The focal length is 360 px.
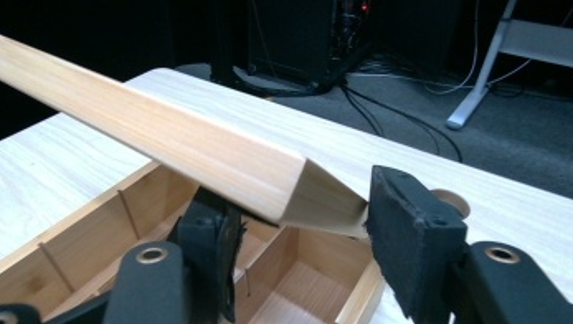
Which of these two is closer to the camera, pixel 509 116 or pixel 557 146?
pixel 557 146

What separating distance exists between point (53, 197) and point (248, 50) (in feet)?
5.56

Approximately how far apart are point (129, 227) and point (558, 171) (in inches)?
67.96

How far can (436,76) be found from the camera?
6.694ft

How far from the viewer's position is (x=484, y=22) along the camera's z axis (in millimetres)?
1933

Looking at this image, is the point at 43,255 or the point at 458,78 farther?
the point at 458,78

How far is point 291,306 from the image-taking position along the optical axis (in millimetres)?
300

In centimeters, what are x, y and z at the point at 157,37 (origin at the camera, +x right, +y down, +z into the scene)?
(-54.9, -53.0, 151.8)

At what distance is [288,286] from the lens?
1.027ft

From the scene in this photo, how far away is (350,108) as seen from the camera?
1861mm

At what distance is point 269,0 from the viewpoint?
1761 mm

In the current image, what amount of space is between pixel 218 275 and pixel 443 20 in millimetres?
2128

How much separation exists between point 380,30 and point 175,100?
1.89 metres

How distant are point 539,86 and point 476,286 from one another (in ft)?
8.19

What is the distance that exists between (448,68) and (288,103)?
1.01 meters

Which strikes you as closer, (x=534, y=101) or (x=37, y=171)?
(x=37, y=171)

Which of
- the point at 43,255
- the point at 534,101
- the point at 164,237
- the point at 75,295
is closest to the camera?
the point at 43,255

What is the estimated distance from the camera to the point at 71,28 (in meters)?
1.19

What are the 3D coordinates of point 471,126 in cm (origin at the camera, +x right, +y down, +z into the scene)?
(88.6, -17.0, 175.0)

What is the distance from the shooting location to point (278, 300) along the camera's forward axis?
0.998 feet

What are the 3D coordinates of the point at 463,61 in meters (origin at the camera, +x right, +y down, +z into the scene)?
(1.011, -0.573, 2.095)

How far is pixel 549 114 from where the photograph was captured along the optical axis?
1.85m

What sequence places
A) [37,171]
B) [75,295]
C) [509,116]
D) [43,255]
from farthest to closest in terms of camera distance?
[509,116], [37,171], [75,295], [43,255]
